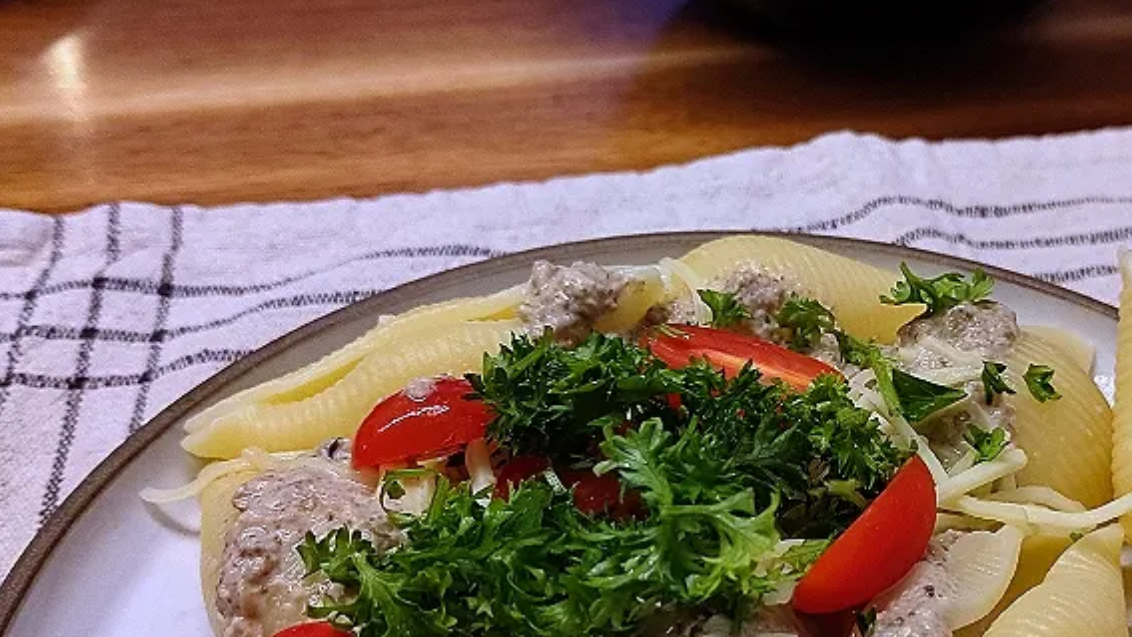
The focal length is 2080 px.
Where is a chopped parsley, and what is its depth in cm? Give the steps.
Position in the image: (589, 566)
Edges: (336, 624), (871, 416)
Size in pixels = sqrt((871 - 336)^2 + (624 - 416)^2) = 574 px
True size ≈ 8.8 cm
Depth = focal length * true size / size in pixels = 2080 * 8.8 / 574 = 31.9 cm
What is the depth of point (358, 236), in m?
0.472
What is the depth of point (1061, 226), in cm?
48.7
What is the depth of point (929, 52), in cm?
56.9
